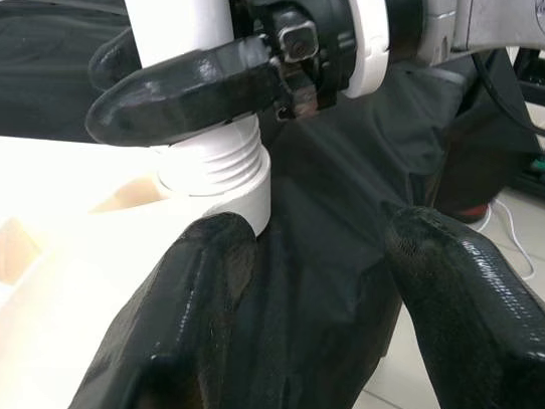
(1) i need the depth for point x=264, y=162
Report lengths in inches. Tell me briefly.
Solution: From where the picture was taken, point x=264, y=162 is about 7.6 in away.
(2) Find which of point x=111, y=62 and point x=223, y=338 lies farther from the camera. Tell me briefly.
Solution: From the camera's viewpoint, the farther of point x=111, y=62 and point x=223, y=338 is point x=111, y=62.
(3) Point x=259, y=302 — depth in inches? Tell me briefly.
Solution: The estimated depth of point x=259, y=302 from the camera is 6.5 in.
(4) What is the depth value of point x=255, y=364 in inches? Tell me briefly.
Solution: The camera is separated from point x=255, y=364 by 5.8 in.
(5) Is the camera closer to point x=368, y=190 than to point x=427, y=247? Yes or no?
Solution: No.
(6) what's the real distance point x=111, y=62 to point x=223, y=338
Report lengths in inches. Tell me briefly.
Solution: The distance from point x=111, y=62 to point x=223, y=338 is 6.2 in.
